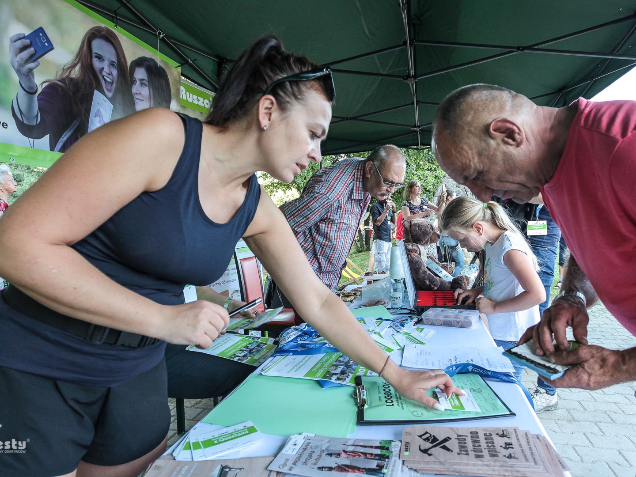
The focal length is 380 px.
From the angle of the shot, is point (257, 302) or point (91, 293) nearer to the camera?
point (91, 293)

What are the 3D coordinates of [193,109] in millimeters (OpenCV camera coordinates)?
(-1165, -1200, 3546)

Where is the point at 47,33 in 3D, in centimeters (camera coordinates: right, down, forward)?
(-151, -114, 211)

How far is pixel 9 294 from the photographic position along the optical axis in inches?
34.5

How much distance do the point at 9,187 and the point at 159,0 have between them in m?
1.78

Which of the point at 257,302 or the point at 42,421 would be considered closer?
the point at 42,421

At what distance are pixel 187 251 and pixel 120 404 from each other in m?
0.44

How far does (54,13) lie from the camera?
2.12m

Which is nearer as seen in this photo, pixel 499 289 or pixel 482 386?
pixel 482 386

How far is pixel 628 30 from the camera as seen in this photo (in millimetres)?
3222

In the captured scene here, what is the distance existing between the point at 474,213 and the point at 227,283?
5.73 ft

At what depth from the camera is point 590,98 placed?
4.42 meters

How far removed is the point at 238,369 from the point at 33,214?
1.04 metres

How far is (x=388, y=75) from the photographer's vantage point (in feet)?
13.5

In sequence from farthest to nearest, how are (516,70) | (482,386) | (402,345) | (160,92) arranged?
(516,70)
(160,92)
(402,345)
(482,386)

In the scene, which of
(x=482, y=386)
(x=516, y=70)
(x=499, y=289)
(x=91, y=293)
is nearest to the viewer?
(x=91, y=293)

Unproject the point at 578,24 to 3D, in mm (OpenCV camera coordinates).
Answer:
(2247, -1845, 3340)

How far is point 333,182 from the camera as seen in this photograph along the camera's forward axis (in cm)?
261

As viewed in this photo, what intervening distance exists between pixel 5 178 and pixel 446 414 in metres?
3.41

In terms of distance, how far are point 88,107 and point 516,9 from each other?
3447 millimetres

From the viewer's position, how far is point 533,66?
4175 mm

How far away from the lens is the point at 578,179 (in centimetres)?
99

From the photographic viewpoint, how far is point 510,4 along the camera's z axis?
3.22 m
